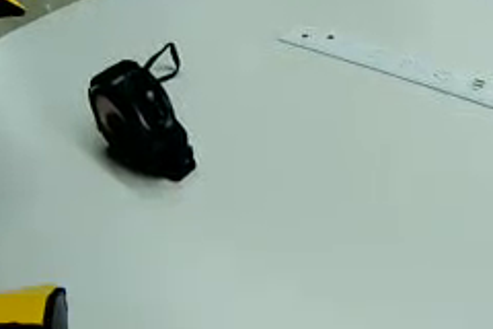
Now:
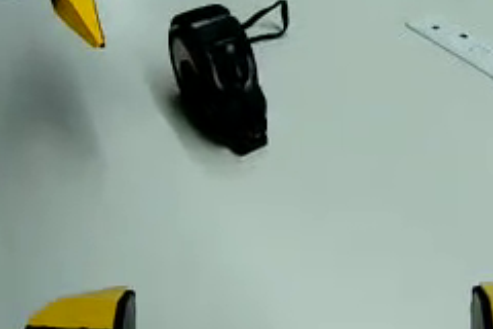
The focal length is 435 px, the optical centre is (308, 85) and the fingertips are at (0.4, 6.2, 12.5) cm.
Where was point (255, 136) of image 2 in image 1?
[185, 162]
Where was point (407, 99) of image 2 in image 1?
[297, 102]
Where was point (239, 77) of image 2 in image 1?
[161, 116]
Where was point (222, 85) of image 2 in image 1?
[150, 126]
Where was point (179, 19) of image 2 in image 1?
[98, 80]
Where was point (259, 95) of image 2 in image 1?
[180, 128]
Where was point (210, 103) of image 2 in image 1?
[141, 145]
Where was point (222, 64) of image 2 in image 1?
[147, 109]
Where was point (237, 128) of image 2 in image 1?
[167, 160]
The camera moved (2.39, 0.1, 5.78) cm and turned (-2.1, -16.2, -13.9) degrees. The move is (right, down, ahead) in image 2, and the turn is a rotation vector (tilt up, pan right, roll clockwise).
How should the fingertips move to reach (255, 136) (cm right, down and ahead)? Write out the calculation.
Same point in image 1: (185, 162)
Lens distortion: too large to triangulate
Depth ≈ 30.9 cm
Right of the camera = (x - centre x) * depth / focal length = (255 - 308) * 30.9 / 435 = -3.8 cm
Down from the camera = (y - centre y) * depth / focal length = (136 - 85) * 30.9 / 435 = 3.6 cm
From the fingertips = (right, down, depth) - fingertips = (-3.8, 3.6, 30.9) - (0.4, 6.2, 12.5) = (-4.2, -2.6, 18.4) cm
Between the fingers? no
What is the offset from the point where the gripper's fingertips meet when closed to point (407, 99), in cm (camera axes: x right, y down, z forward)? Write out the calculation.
Same point in image 1: (297, 102)
Lens distortion: too large to triangulate
Depth ≈ 36.7 cm
Right of the camera ≈ 8.5 cm
Down from the camera ≈ 1.3 cm
From the fingertips = (right, down, depth) - fingertips = (8.5, 1.3, 36.7) - (0.4, 6.2, 12.5) = (8.1, -4.9, 24.2) cm
Between the fingers? no
